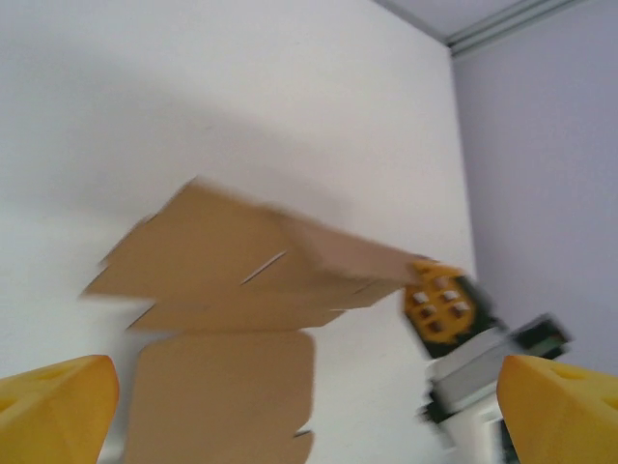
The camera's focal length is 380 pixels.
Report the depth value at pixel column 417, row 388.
52.9 centimetres
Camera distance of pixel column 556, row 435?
7.3 centimetres
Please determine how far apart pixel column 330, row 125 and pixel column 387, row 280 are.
27.2 centimetres
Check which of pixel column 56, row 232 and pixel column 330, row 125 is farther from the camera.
Pixel column 330, row 125
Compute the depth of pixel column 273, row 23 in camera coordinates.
40.9 centimetres
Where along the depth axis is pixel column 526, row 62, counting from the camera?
66.1 centimetres
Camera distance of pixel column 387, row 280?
23.6 centimetres
